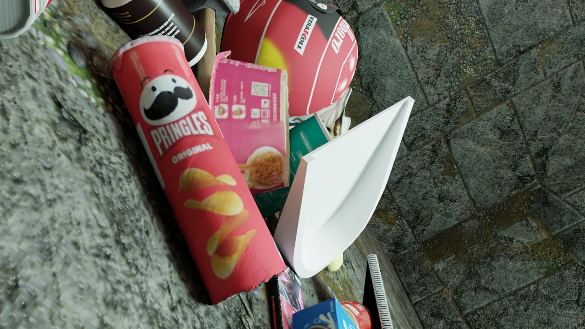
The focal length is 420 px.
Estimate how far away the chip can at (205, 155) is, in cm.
36.8
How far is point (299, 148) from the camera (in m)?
0.558
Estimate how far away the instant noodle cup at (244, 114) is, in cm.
49.5
